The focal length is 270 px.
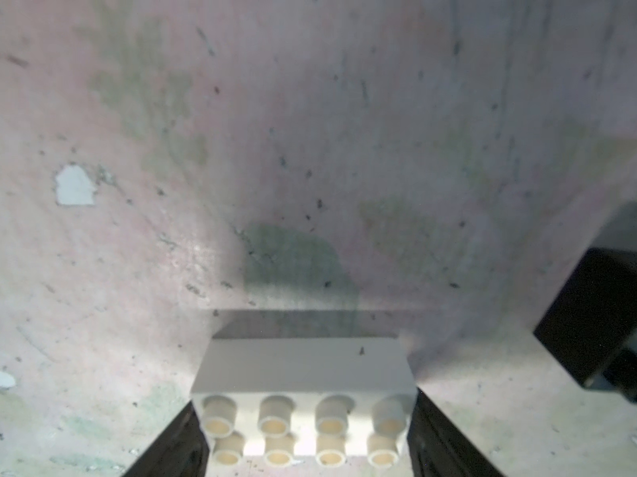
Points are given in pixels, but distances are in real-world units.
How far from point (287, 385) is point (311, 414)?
11 mm

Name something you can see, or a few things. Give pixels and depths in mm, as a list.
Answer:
- white oblong lego brick (304,372): 78 mm
- black brick (618,330): 71 mm

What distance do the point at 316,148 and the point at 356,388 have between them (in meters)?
0.06

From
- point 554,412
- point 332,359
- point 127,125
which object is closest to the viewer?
point 127,125

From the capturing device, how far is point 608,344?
0.239ft

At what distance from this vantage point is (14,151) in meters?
0.06

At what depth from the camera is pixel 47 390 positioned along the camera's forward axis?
0.323 ft

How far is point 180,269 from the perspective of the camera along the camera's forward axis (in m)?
0.08

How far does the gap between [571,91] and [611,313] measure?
0.05 metres

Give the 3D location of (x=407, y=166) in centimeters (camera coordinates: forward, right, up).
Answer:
(6.7, 2.1, 1.6)

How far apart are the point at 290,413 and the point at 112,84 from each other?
0.09m

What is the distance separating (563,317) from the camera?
0.275ft

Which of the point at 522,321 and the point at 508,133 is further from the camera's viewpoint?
the point at 522,321

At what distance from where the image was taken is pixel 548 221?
0.246ft

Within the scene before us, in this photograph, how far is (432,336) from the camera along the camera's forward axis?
92 millimetres

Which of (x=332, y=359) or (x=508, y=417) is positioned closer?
(x=332, y=359)

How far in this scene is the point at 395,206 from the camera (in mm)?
71

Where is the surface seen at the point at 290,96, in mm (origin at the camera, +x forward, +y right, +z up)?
(59, -6, 29)
